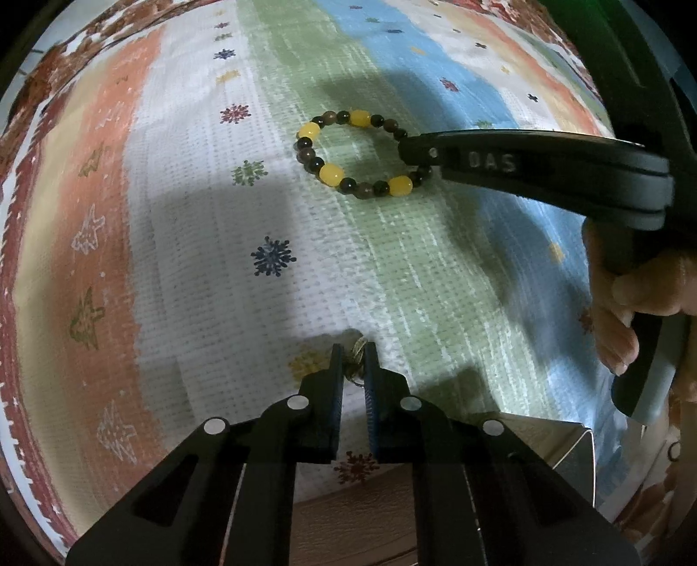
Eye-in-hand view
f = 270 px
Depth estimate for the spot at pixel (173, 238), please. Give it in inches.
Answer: 5.0 inches
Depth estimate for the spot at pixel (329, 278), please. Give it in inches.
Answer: 5.3 inches
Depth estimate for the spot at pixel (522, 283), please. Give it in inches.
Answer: 6.0 inches
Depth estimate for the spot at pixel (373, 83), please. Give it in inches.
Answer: 6.9 inches
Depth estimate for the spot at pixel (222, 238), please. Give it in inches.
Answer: 5.2 inches
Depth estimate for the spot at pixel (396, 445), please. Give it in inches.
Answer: 2.6 inches
